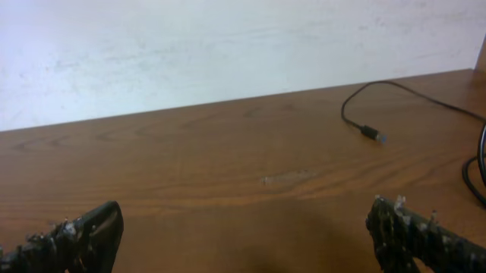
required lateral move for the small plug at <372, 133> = right
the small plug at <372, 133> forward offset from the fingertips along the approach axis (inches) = 11.9
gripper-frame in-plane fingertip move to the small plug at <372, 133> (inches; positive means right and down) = 8.5, 3.7
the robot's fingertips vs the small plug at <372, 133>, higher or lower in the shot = lower
